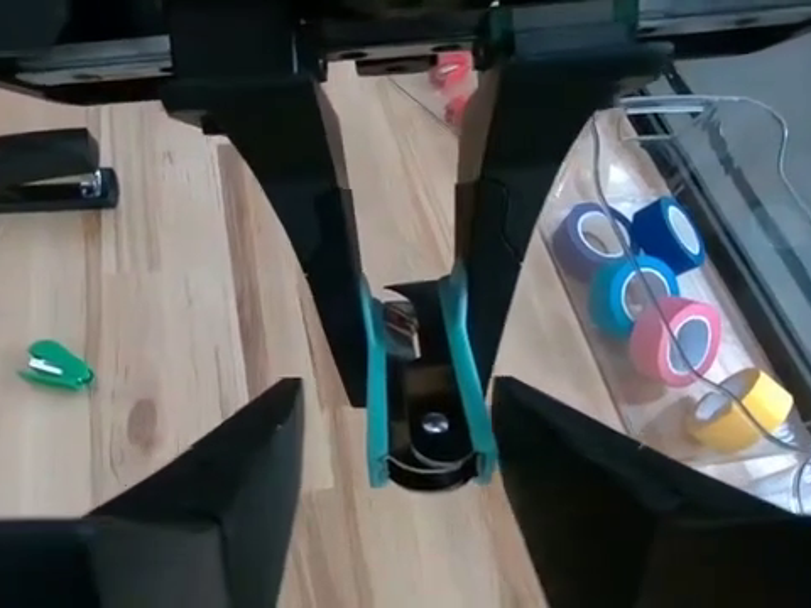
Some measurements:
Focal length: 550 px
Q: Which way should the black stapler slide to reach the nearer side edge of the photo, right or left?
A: left
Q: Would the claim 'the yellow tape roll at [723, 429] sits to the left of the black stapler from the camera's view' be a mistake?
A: yes
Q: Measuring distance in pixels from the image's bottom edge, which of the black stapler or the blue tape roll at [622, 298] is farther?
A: the black stapler
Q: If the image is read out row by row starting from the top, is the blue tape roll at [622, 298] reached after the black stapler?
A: yes
